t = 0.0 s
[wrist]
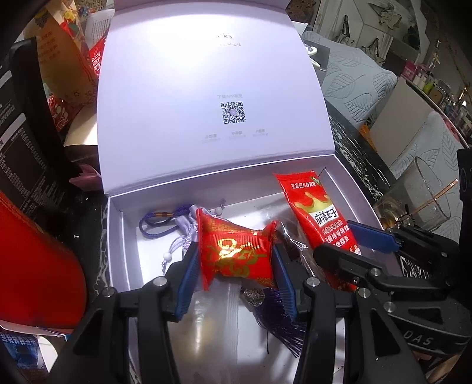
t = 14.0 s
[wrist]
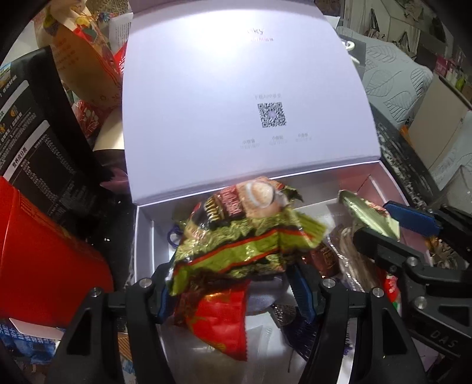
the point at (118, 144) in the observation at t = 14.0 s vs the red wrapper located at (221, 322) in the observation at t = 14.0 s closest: The red wrapper located at (221, 322) in the observation at t = 14.0 s.
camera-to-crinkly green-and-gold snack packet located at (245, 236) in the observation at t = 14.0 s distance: 82 mm.
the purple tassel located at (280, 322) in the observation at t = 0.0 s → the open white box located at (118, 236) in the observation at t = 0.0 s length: 148 mm.
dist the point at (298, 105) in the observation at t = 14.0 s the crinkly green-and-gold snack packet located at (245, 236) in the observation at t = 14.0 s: 105 mm.
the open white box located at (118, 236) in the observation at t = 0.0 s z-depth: 113 mm.
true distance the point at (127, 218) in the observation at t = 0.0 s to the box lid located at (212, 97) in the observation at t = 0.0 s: 124 mm.
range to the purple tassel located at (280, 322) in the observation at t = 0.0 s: 125 mm.
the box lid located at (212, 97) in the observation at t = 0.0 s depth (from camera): 128 mm.
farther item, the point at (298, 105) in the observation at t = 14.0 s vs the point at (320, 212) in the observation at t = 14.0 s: The point at (320, 212) in the observation at t = 14.0 s.
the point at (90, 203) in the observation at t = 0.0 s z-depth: 167 mm.
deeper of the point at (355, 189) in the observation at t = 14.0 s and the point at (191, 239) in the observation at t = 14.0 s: The point at (355, 189) in the observation at t = 14.0 s.
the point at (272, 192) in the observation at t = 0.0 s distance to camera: 191 mm.
